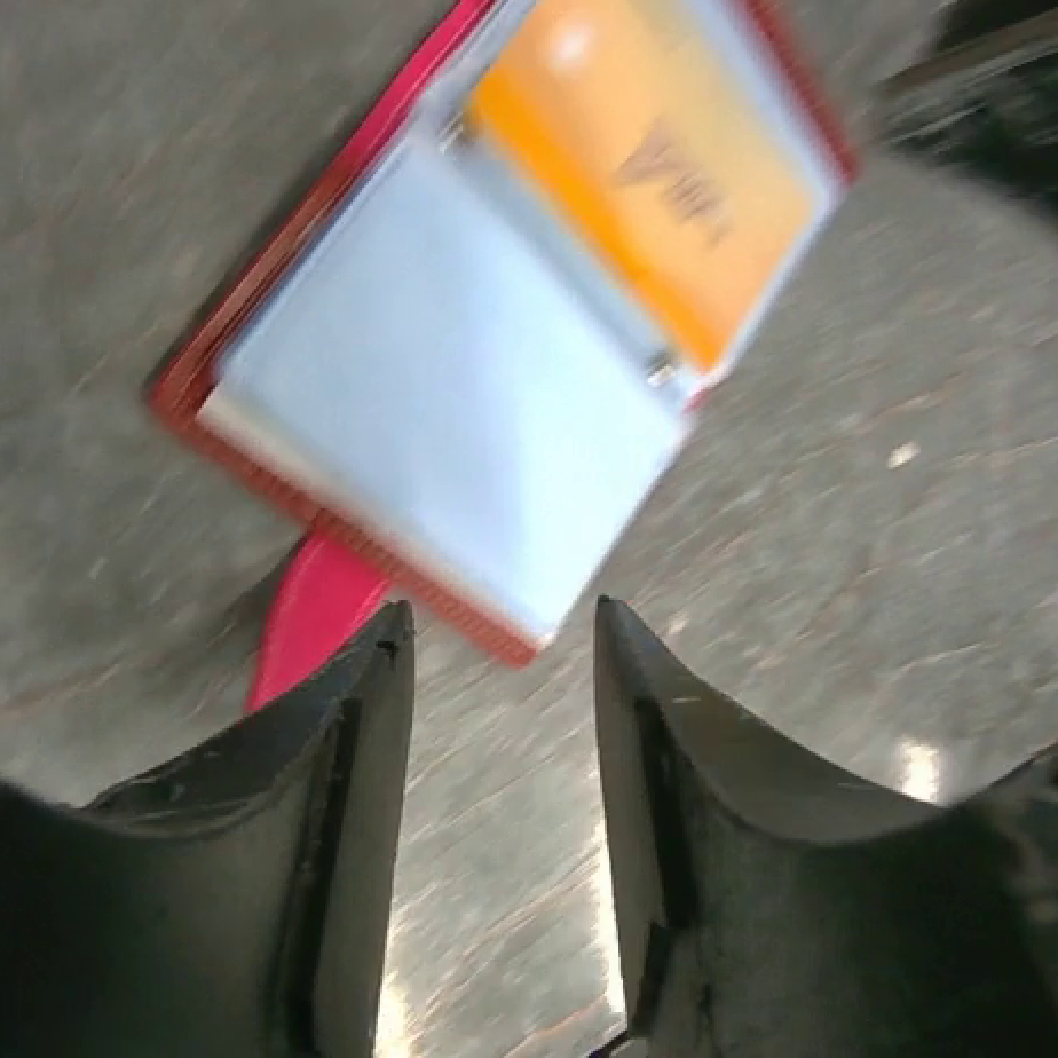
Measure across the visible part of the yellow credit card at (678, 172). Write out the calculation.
Physical span ≈ 8.3 cm
Edges: (534, 11), (773, 277)
Apparent span = √((773 - 534)² + (277 - 11)²) = 358 px
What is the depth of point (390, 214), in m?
0.170
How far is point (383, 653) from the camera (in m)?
0.116
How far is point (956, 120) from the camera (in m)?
0.167
